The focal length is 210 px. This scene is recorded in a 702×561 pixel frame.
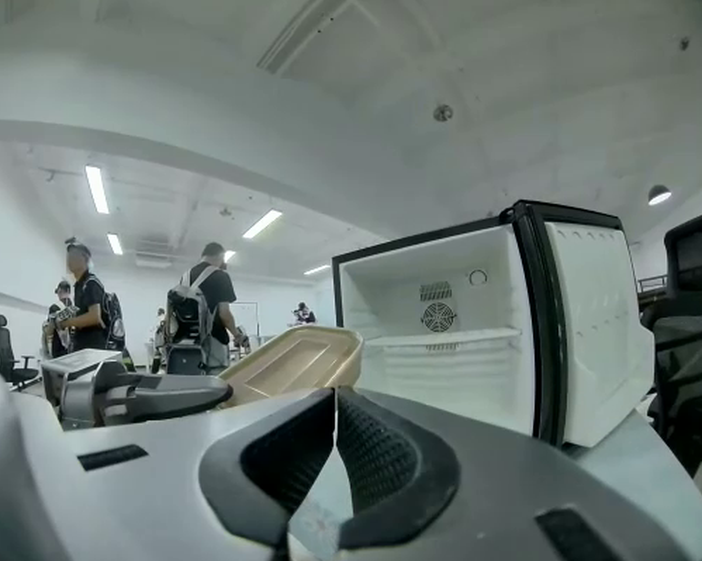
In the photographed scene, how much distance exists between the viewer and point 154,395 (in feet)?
0.34

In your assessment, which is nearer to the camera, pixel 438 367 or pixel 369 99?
pixel 438 367

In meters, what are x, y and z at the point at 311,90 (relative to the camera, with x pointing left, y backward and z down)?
(0.387, -1.790, -2.024)

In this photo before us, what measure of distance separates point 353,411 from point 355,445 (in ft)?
0.06

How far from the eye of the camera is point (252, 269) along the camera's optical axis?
15.554 ft

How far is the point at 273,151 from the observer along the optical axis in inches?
56.91

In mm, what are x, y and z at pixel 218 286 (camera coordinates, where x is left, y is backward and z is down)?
(935, -1345, 40)

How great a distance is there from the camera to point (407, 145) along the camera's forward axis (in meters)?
2.44

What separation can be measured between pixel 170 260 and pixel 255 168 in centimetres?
442.6

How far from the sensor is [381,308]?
65.1cm

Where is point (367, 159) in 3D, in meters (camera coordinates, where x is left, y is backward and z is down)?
(-0.209, -2.280, -1.406)

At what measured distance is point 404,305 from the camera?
0.62 meters

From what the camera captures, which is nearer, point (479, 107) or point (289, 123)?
point (289, 123)

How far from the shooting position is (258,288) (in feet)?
15.63

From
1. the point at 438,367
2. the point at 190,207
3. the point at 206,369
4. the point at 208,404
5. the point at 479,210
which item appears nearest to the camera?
the point at 208,404

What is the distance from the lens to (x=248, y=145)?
1.29 metres

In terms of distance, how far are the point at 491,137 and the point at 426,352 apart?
10.263 ft

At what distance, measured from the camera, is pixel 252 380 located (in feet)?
0.59

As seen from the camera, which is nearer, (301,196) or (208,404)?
(208,404)

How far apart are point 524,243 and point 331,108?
2.52 metres

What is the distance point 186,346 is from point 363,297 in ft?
4.39

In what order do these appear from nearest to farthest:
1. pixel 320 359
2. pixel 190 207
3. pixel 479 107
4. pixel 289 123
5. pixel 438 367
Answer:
1. pixel 320 359
2. pixel 438 367
3. pixel 289 123
4. pixel 479 107
5. pixel 190 207

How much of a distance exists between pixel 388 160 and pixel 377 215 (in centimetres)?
89.6
